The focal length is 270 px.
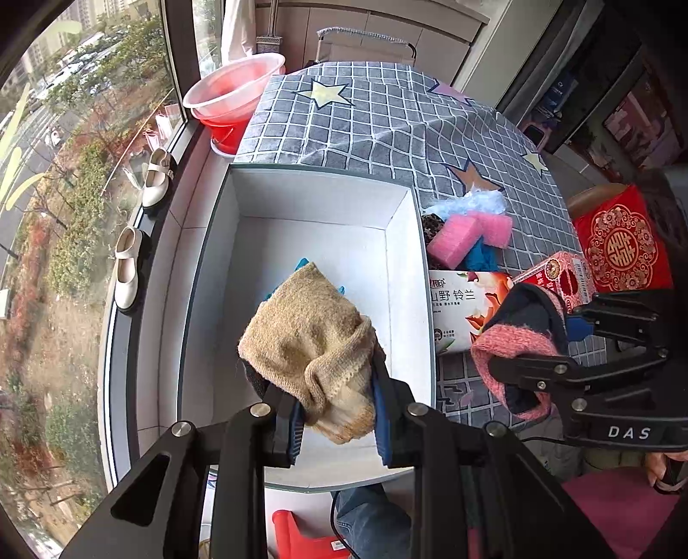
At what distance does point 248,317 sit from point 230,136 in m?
0.849

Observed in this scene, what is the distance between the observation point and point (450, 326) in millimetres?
254

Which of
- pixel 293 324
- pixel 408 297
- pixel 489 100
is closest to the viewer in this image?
pixel 293 324

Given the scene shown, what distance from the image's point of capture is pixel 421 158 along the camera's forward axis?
42.1 cm

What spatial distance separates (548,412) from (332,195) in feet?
0.948

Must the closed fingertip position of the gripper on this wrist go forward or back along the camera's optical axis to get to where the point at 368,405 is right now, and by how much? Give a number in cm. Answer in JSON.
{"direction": "back", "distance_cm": 4.1}

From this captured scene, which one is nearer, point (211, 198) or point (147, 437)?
point (147, 437)

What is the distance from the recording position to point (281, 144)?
372 mm

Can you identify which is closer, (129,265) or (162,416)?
(129,265)

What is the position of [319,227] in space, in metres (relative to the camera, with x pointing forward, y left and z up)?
(0.335, 0.024, 0.086)

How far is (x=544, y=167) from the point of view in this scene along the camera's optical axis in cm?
53.3

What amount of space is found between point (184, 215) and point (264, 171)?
82.2 cm

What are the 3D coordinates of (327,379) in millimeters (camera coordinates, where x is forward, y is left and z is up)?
(87, 3, -29)

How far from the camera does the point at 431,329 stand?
21.3 centimetres

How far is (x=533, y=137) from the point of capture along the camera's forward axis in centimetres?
115.9

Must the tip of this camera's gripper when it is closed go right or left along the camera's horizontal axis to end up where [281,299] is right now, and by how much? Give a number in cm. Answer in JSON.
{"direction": "left", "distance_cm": 2.1}

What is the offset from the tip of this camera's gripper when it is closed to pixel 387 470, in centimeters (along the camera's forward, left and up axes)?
(4.7, -4.1, -10.9)

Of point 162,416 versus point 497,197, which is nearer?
point 497,197

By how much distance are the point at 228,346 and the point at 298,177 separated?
0.198 metres

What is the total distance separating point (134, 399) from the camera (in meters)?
0.529

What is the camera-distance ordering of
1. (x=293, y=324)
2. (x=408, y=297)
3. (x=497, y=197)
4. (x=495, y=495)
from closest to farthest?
(x=495, y=495) < (x=293, y=324) < (x=408, y=297) < (x=497, y=197)

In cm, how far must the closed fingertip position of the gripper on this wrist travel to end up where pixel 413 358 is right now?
13.1

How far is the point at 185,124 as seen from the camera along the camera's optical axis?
2.759 feet

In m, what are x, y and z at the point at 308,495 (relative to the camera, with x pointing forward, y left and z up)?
(0.663, 0.095, -0.648)

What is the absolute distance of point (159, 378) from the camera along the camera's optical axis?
27.18 inches

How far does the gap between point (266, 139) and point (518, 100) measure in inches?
60.67

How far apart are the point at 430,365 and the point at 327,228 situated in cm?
21.5
